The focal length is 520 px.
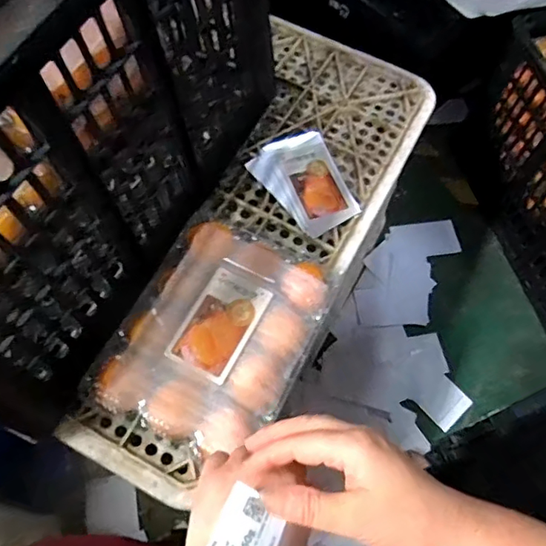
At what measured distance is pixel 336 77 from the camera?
2.277 ft

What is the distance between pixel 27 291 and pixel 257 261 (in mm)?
210

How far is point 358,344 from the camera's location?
0.86m

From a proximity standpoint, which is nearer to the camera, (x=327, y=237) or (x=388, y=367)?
(x=327, y=237)

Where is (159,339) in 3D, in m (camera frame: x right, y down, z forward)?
(-0.103, 0.060, 0.478)

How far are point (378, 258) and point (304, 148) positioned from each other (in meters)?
0.35

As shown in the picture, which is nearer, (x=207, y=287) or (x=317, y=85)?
(x=207, y=287)

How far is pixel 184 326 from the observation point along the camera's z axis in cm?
48.1

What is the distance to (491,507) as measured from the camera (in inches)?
11.97

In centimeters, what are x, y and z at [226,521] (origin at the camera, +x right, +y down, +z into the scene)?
(-2.8, 14.8, 31.3)

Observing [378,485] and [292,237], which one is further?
[292,237]

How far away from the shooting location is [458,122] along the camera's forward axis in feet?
3.13

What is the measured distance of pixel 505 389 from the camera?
0.83m

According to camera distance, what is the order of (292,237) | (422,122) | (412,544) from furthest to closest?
(422,122) > (292,237) > (412,544)

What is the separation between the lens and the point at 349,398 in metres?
0.82

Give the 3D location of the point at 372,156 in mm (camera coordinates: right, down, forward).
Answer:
(121, -143, 640)

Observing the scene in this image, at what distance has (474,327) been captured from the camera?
876 millimetres

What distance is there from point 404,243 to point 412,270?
2.06 inches

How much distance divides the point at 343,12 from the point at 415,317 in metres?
0.53

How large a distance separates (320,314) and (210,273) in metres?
0.12

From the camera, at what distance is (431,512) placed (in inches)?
11.29

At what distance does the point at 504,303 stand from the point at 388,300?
20.5cm

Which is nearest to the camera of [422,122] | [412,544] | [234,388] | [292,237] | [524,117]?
[412,544]
